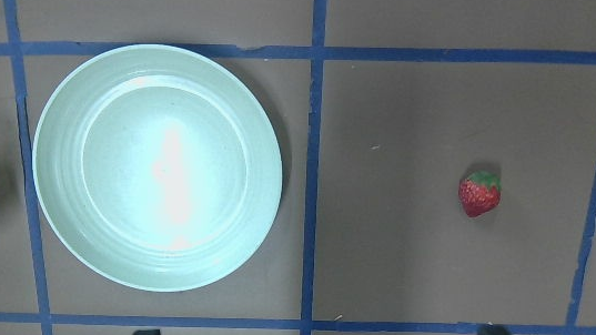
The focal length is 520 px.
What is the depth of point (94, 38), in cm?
40.5
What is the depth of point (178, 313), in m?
0.473
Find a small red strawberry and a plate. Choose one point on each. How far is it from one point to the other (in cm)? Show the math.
Small red strawberry: at (480, 189), depth ≈ 41.2 cm
Plate: at (157, 163), depth ≈ 42.7 cm
Difference across the image ≈ 26.1 cm
Depth difference = 42.7 - 41.2 = 1.5 cm
Total distance = sqrt(difference across the image^2 + depth difference^2) = sqrt(26.1^2 + 1.5^2) = 26.1 cm
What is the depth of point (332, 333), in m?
0.477
